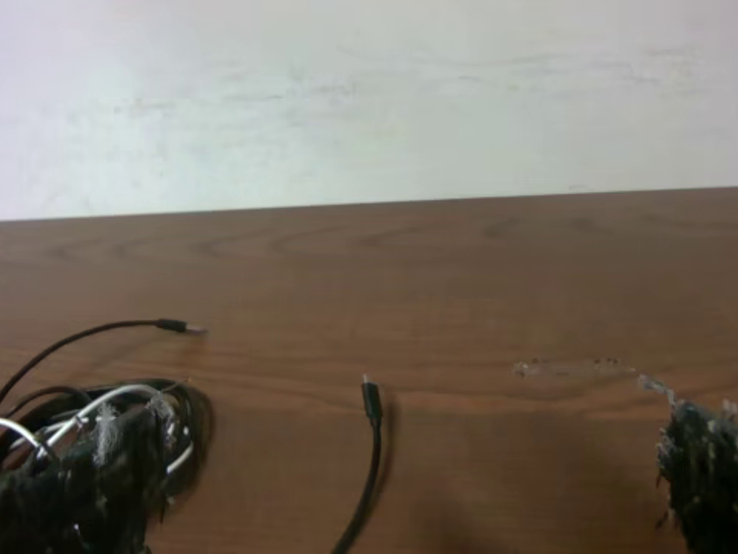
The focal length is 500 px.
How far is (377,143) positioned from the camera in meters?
0.596

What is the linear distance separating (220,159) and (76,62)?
196 mm

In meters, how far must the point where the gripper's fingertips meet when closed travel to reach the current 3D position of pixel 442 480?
0.207

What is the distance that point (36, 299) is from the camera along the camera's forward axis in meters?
0.543

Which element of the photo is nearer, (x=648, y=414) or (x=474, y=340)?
(x=648, y=414)

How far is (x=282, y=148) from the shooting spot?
0.623 m

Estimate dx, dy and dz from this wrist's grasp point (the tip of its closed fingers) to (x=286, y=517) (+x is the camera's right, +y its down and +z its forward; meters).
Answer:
(-0.051, 0.098, 0.184)

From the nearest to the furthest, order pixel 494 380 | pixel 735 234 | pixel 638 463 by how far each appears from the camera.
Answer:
pixel 638 463
pixel 494 380
pixel 735 234

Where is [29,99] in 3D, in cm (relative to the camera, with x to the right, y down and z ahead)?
(-42.5, -22.4, 65.5)

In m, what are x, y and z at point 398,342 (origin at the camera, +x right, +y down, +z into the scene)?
(0.024, 0.051, 0.393)

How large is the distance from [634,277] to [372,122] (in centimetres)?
33.4

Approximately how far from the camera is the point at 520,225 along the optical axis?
0.530m

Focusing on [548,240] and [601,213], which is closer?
[548,240]

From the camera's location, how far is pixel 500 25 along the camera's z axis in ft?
1.660

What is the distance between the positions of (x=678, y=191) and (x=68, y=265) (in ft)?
2.335

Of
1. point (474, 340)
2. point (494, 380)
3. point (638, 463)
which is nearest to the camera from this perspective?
point (638, 463)

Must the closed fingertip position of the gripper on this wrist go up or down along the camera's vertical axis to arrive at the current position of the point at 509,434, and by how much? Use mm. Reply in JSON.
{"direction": "down", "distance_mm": 62}

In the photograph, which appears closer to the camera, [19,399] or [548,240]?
[19,399]

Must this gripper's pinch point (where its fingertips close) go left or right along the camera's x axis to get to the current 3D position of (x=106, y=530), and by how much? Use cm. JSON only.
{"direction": "left", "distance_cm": 5.0}

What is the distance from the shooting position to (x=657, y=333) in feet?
1.167

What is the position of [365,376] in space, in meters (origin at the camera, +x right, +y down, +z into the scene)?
(-0.002, 0.072, 0.366)

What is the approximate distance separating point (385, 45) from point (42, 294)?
450mm

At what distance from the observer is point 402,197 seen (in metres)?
0.626

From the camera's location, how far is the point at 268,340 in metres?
0.421

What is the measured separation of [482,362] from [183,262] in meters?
0.364

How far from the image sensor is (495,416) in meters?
0.314

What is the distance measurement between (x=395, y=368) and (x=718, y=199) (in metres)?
0.423
